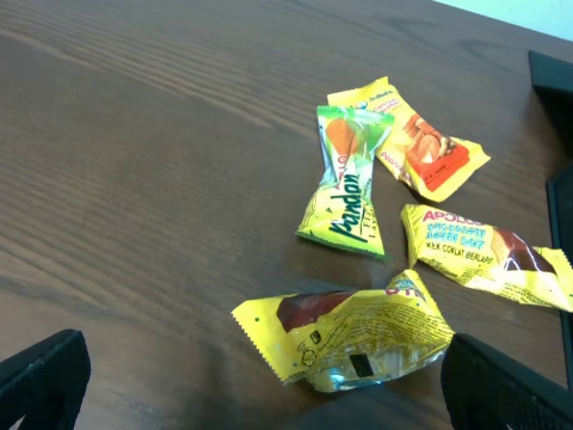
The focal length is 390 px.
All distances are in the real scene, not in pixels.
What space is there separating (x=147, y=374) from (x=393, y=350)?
0.12 metres

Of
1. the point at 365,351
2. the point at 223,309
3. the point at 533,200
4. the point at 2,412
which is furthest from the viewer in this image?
the point at 533,200

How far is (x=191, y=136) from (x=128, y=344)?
0.524ft

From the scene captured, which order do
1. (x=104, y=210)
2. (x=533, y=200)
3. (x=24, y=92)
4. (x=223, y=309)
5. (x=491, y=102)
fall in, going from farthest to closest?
(x=491, y=102) > (x=533, y=200) > (x=24, y=92) > (x=104, y=210) > (x=223, y=309)

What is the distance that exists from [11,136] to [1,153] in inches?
0.68

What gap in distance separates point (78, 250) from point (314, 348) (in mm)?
147

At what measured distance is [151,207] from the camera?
247 millimetres

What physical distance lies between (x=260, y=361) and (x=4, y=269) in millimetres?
151

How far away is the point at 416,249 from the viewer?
248 millimetres

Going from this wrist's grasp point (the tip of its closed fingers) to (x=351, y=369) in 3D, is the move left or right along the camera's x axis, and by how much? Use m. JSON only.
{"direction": "right", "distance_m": 0.038}

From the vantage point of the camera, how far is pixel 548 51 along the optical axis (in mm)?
486

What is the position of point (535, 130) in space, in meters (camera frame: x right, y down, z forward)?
(0.233, -0.079, 0.375)

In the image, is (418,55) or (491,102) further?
(418,55)

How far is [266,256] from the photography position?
24.1cm

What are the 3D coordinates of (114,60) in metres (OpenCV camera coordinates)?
(-0.153, -0.137, 0.332)

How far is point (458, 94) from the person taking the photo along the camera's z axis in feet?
1.28

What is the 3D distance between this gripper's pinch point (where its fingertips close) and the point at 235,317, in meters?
0.11

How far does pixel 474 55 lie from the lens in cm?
44.8

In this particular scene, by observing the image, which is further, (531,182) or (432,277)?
(531,182)

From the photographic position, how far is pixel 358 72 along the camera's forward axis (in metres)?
0.39

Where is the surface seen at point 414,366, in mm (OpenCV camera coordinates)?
(62, 74, 192)

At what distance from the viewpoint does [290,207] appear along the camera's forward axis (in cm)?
26.7

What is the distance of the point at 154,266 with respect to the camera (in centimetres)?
22.3

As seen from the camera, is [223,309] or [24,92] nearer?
[223,309]

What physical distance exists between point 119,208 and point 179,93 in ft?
0.41

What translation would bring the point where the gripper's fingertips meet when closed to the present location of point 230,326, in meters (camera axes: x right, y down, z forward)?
(-0.024, 0.027, 0.115)

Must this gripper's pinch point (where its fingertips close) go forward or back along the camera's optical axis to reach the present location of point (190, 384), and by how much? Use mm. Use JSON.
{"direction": "forward", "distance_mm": 94}
